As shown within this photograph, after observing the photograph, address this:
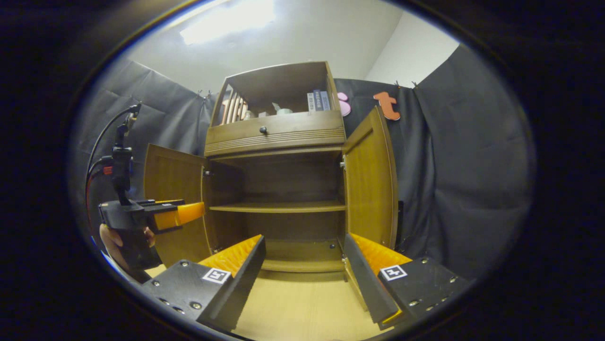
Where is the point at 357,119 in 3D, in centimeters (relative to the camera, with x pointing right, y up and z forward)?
(33.8, 38.6, 84.5)

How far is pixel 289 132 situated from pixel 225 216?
1.611ft

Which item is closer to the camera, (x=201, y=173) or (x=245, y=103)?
(x=201, y=173)

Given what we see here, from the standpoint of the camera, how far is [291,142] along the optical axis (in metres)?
0.48

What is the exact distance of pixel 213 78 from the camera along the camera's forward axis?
1046mm

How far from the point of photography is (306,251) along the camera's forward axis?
24.44 inches

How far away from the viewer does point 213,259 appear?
85 millimetres

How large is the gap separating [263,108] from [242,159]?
0.52m

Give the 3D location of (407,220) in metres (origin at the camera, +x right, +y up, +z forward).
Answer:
(0.618, -0.314, 0.703)

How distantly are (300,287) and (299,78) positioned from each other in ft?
3.55

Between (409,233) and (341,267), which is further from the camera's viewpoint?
(409,233)

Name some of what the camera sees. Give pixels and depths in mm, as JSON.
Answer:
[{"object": "cabinet", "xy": [276, 135], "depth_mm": 489}]

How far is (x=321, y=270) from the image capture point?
0.46 m

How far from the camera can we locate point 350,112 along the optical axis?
857 millimetres

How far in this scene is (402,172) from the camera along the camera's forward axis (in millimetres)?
749

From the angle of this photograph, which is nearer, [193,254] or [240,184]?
[193,254]

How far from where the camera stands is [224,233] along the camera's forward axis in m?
0.56

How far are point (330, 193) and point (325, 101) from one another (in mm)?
490
